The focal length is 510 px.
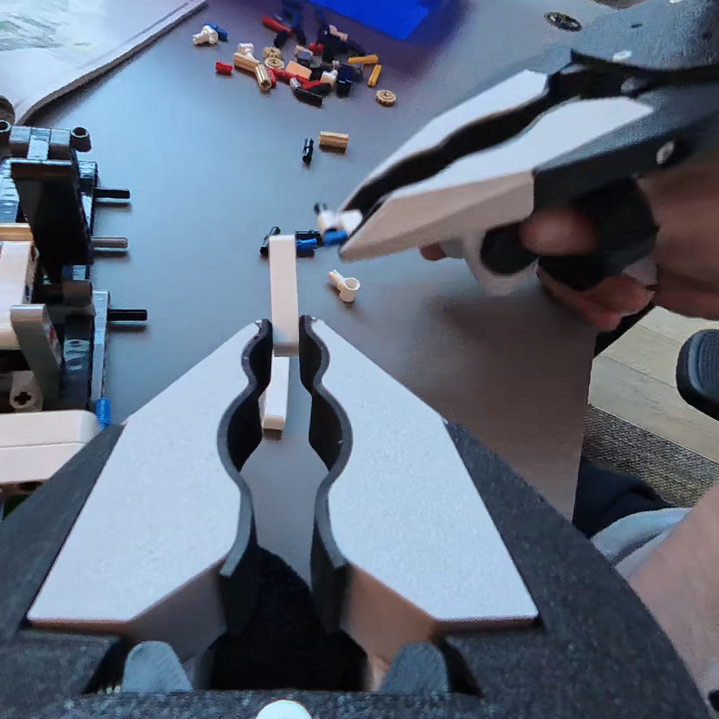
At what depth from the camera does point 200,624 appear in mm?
65

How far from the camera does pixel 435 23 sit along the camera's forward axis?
42.8 cm

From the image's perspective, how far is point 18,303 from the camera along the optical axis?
0.134 m

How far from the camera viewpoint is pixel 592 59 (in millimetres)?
202

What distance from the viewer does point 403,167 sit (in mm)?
199

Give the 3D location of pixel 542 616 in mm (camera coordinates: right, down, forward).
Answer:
(22, 33, 67)

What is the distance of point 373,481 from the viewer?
0.277ft

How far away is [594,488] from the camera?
391mm

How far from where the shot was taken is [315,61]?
0.345 m

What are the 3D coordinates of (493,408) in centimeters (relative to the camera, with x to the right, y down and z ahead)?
(5.3, 2.1, 22.2)

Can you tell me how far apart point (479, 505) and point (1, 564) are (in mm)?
70

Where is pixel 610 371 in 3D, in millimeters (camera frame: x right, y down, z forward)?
(587, 36, 1337)

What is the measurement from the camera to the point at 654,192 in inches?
8.17
